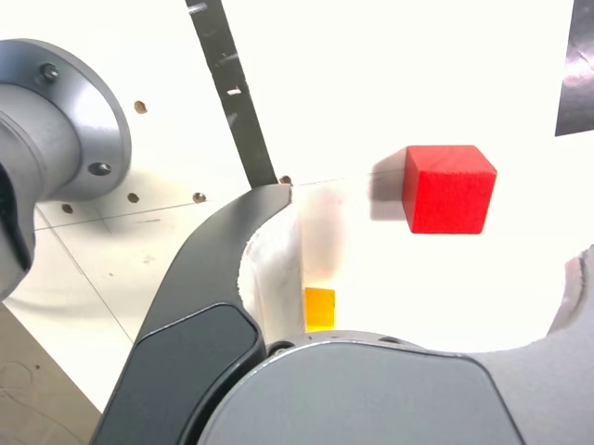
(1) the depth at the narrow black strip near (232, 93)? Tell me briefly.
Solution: About 22.0 cm.
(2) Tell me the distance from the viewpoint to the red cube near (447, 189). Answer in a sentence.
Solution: It's 19.4 cm away.
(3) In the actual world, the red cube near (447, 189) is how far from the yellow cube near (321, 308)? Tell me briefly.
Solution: ~14.6 cm
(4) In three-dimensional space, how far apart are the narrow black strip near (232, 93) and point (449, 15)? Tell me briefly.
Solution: Approximately 12.7 cm.
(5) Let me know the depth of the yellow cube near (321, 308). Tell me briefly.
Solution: Roughly 29.4 cm from the viewpoint.
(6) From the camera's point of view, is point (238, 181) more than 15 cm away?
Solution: Yes
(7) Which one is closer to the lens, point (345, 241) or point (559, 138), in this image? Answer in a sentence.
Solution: The closer one is point (559, 138).
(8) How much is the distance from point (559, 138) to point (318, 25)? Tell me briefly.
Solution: Around 15.7 cm.
